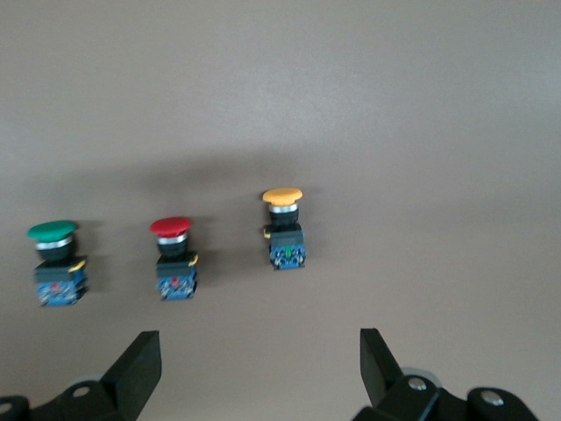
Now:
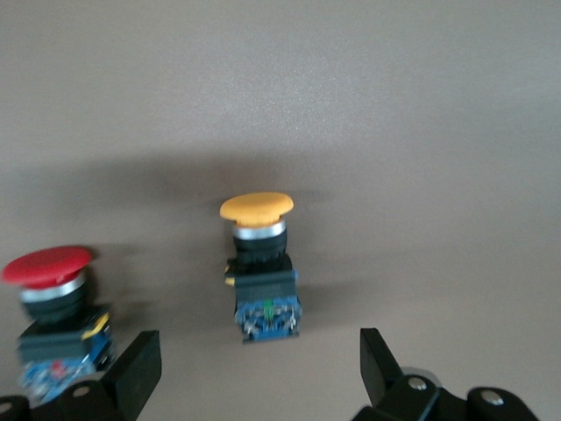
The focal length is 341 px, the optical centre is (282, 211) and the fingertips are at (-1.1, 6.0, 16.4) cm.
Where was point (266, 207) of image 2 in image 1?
[289, 195]
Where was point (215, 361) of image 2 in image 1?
[255, 284]
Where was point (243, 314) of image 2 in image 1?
[274, 254]
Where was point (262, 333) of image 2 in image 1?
[284, 265]
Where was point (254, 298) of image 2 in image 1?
[280, 245]
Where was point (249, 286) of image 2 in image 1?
[278, 238]
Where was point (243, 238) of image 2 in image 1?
[275, 212]
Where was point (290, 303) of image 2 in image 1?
[300, 248]
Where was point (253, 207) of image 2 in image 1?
[281, 195]
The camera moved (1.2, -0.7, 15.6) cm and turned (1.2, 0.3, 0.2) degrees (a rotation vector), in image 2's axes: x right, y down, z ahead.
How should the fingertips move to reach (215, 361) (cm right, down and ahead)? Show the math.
Same point in image 1: (255, 284)
Lens distortion: small
Without the rotation = (255, 284) rotated by (-1.2, -0.3, -0.2) degrees = (253, 292)
Parallax in y = 292 − 361 = -69 px
Pixels from centre = 292 − 211 = 81 px
Depth = (focal length × move down − pixels from centre × move ahead) / parallax = (341 × (-0.7) − 81 × 15.6) / (-69) = (-238.7 − 1263.6) / (-69) = -1502.3 / (-69) = 21.8 cm
Right of the camera = (x − centre x) × depth / focal length = (215 − 282) × 21.8 / 341 = -4.3 cm
Down from the camera = (y − centre y) × depth / focal length = (361 − 211) × 21.8 / 341 = 9.6 cm
Offset = (right, down, depth) − fingertips = (-4.3, 9.6, 21.8) − (-1.1, 6.0, 16.4) = (-3.2, 3.6, 5.4) cm
Between the fingers? no
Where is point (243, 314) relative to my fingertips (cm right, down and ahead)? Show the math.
Same point in image 1: (274, 254)
Lens distortion: small
Without the rotation = (274, 254) rotated by (-1.2, -0.3, -0.2) degrees = (272, 261)
Parallax in y = 261 − 314 = -53 px
Pixels from centre = 261 − 211 = 50 px
Depth = (focal length × move down − pixels from centre × move ahead) / parallax = (341 × (-0.7) − 50 × 15.6) / (-53) = (-238.7 − 780) / (-53) = -1018.7 / (-53) = 19.2 cm
Right of the camera = (x − centre x) × depth / focal length = (243 − 282) × 19.2 / 341 = -2.2 cm
Down from the camera = (y − centre y) × depth / focal length = (314 − 211) × 19.2 / 341 = 5.8 cm
Offset = (right, down, depth) − fingertips = (-2.2, 5.8, 19.2) − (-1.1, 6.0, 16.4) = (-1.1, -0.2, 2.8) cm
Between the fingers? no
